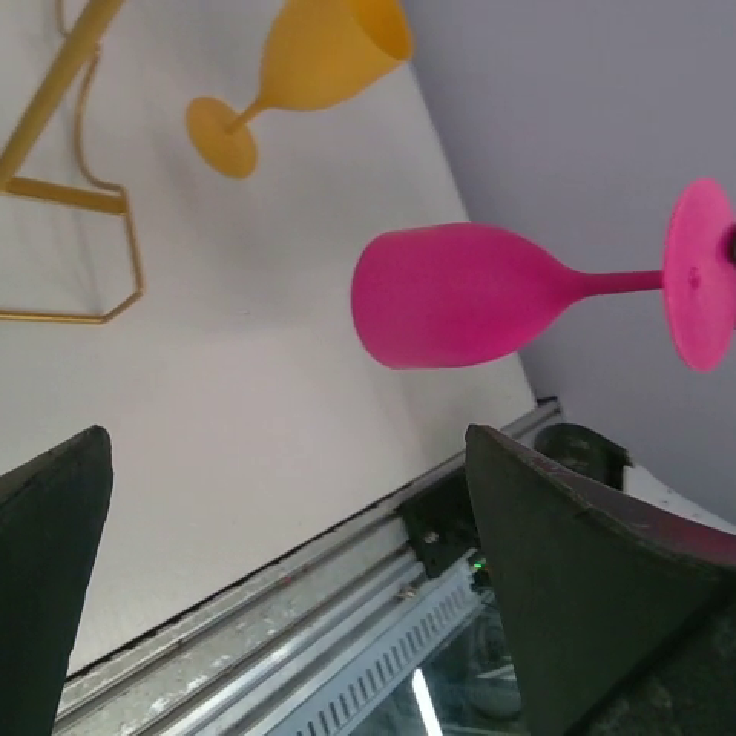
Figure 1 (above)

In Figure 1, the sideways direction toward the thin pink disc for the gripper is right.
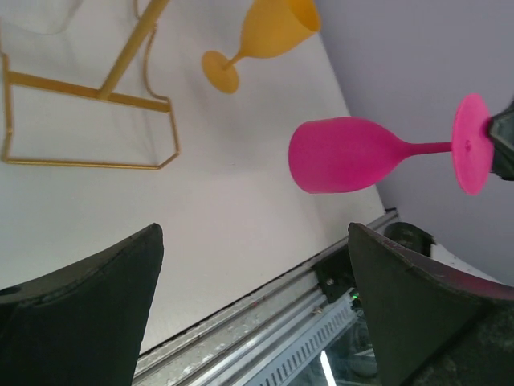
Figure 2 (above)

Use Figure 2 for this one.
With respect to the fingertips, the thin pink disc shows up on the right side of the frame.
